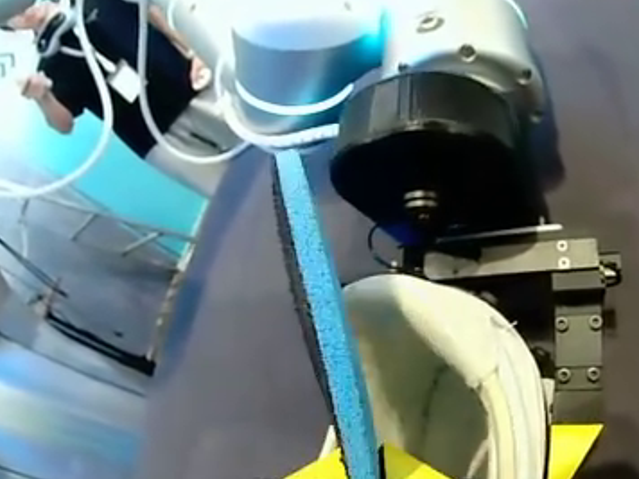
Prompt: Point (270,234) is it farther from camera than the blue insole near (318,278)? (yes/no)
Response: yes

